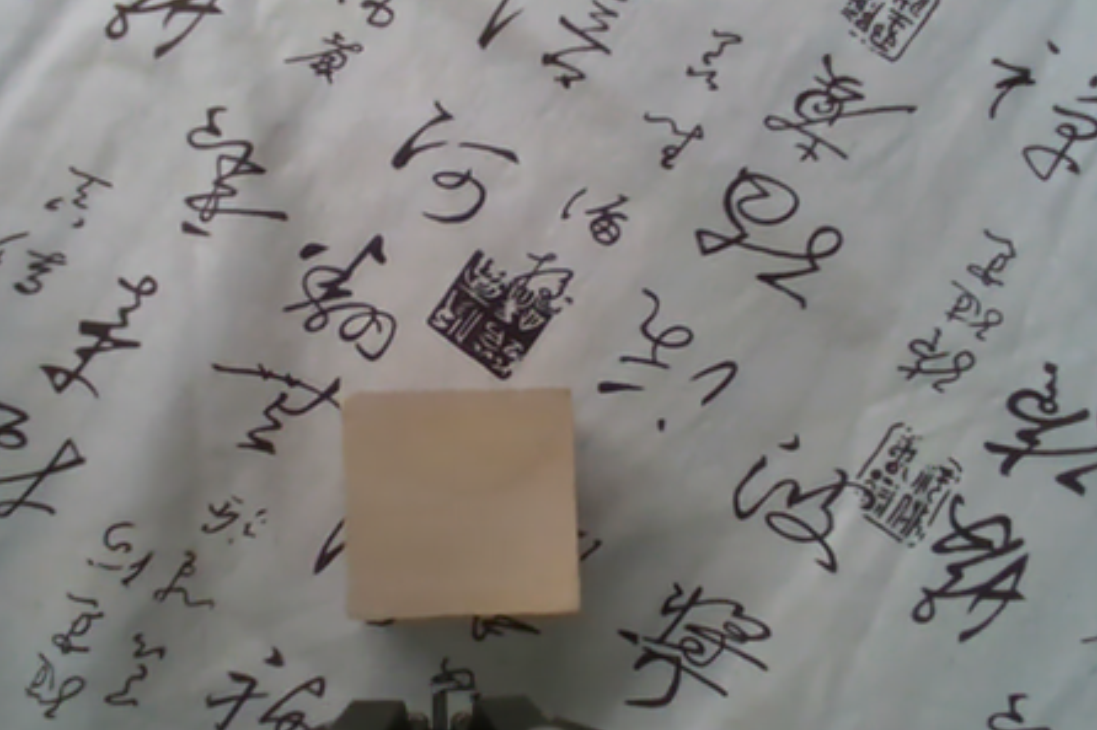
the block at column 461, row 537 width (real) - 5.9cm.
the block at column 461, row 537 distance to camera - 28.6cm.
